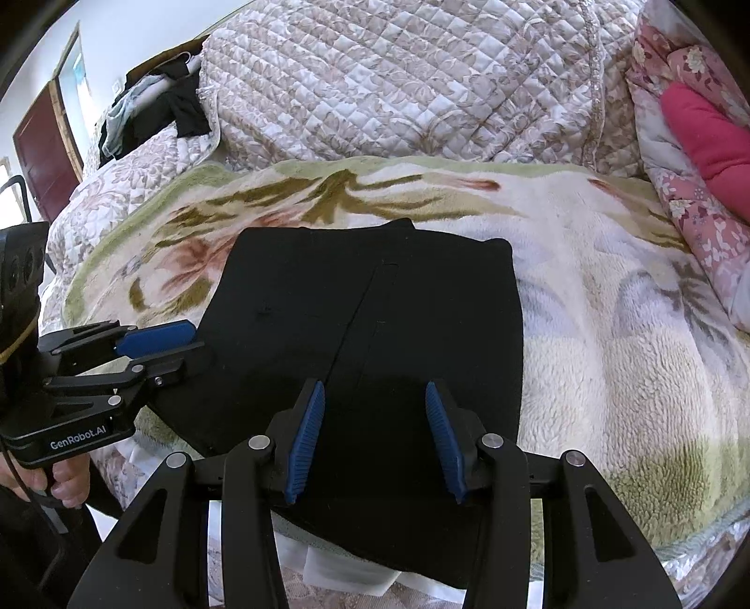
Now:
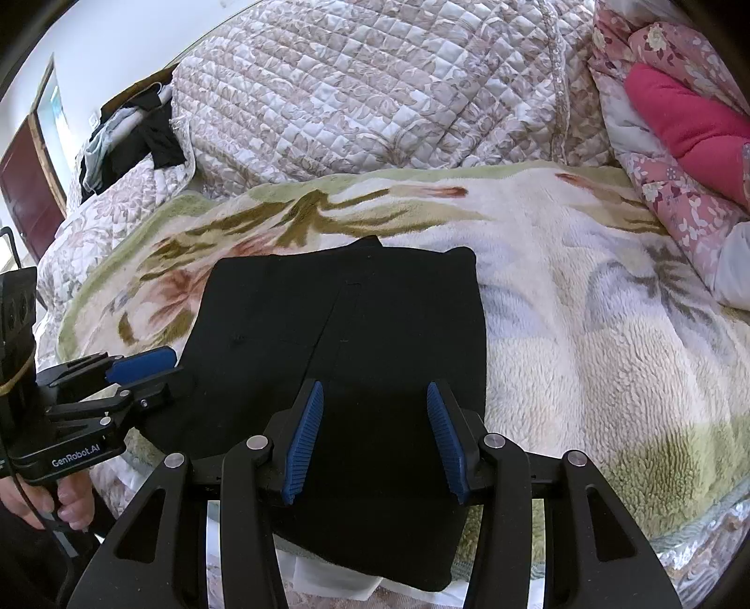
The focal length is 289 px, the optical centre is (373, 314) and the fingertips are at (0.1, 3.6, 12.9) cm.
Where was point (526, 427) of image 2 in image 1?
[556, 426]
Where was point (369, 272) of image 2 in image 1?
[406, 254]
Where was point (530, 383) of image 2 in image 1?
[562, 383]
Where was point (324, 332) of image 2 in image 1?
[363, 311]
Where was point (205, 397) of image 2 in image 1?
[223, 371]
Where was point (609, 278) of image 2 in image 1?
[639, 287]
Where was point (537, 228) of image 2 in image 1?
[569, 231]
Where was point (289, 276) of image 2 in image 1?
[321, 249]
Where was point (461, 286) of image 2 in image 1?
[498, 278]
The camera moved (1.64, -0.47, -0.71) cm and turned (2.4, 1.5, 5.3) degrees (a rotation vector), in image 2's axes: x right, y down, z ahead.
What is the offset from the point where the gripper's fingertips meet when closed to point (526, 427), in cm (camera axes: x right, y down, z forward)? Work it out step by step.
Match in image 1: (556, 426)
Lens distortion: too large to triangulate
Depth ~ 12.1 cm
Right of the camera ~ 7.6 cm
Down from the camera ~ 5.6 cm
From the fingertips = (right, down, depth) - fingertips = (7.6, 5.6, 12.1) - (0.1, 3.6, 12.9) = (7.5, 2.0, -0.8) cm
If I closed now, would that point be between the fingertips? no
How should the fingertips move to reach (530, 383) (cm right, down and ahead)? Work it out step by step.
Match in image 1: (562, 383)
Lens distortion: too large to triangulate
Depth ~ 13.7 cm
Right of the camera ~ 8.5 cm
Down from the camera ~ 3.8 cm
From the fingertips = (right, down, depth) - fingertips = (8.5, 3.8, 13.7) - (0.1, 3.6, 12.9) = (8.4, 0.2, 0.8) cm
If I closed now, would that point be between the fingertips? no
